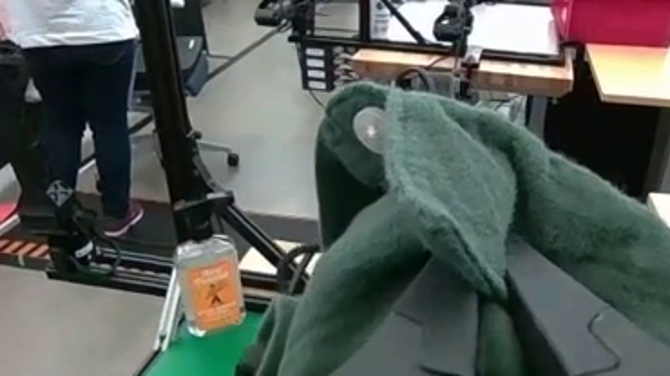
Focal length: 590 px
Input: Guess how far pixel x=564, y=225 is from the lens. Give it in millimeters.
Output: 104 mm
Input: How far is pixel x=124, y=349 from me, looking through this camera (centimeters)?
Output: 229 cm
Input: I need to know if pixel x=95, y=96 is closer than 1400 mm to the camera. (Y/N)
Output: N
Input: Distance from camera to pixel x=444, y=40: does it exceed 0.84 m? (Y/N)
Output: Y
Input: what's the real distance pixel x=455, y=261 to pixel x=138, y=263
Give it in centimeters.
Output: 106 cm
